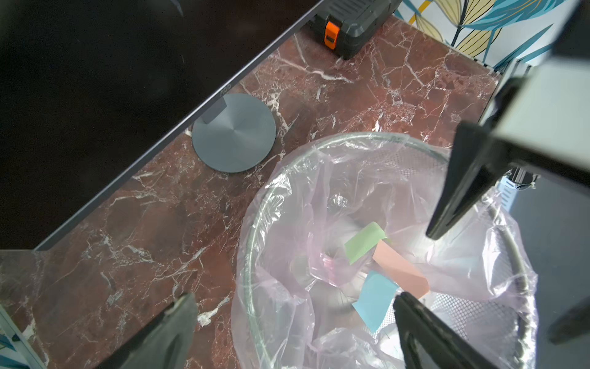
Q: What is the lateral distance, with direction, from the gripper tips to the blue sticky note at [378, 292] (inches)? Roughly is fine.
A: right by 5
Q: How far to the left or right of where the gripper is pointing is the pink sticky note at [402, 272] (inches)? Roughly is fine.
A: right by 5
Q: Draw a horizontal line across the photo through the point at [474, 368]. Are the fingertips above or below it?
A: above
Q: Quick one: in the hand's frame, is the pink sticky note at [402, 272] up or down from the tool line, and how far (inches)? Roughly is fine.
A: down by 5
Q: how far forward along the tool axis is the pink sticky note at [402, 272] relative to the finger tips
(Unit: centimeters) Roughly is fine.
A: 12
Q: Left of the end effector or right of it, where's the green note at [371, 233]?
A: right
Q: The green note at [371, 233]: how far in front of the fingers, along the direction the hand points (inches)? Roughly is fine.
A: 7
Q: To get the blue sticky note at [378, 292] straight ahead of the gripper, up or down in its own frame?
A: down
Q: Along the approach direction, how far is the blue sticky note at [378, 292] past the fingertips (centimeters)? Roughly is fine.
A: 15
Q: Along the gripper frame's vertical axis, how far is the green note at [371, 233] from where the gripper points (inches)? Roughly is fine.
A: down by 4
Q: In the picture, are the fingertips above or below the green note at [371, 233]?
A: below
